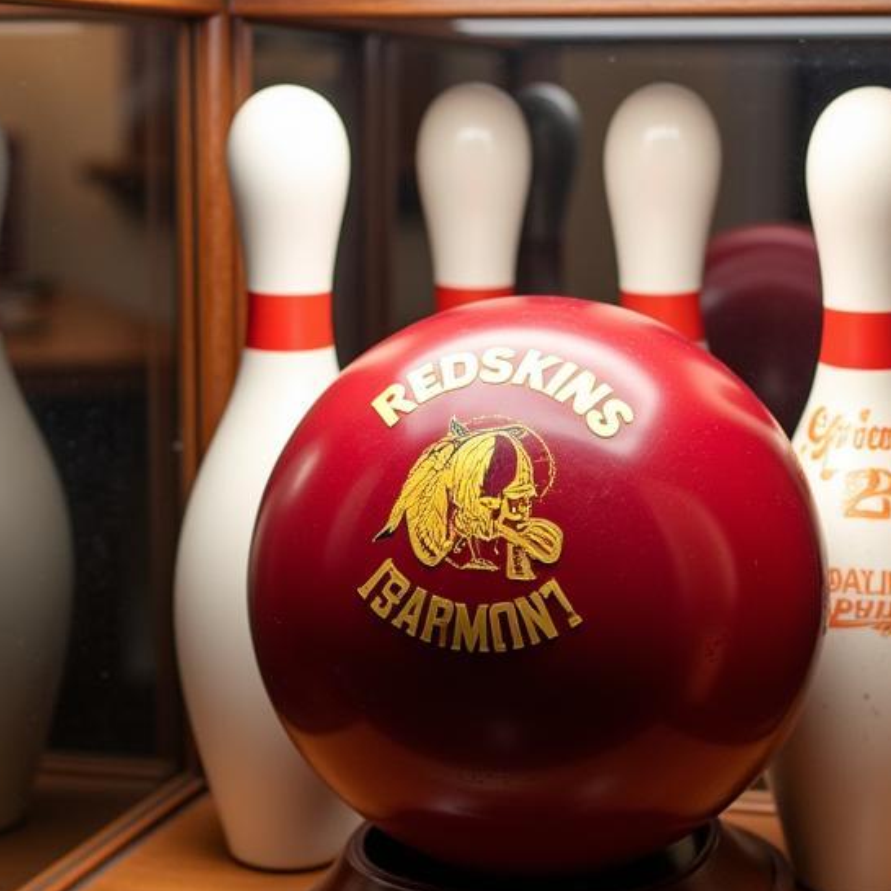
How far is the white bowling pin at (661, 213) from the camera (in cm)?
84.1
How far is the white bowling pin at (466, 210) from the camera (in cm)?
86.6
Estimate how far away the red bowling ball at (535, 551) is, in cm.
66.7
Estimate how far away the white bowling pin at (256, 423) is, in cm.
84.7
